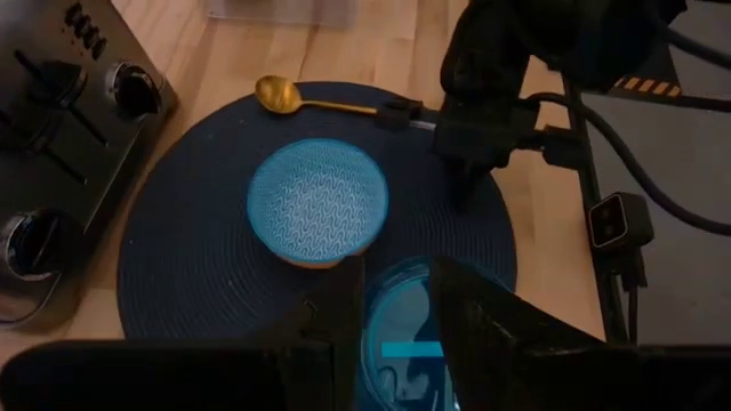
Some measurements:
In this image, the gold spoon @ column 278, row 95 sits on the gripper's left.
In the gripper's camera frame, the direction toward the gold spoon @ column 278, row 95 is up.
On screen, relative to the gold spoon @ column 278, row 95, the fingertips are lower.
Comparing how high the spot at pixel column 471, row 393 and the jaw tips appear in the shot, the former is lower.
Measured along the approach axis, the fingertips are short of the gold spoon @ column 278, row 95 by 33.1 centimetres.
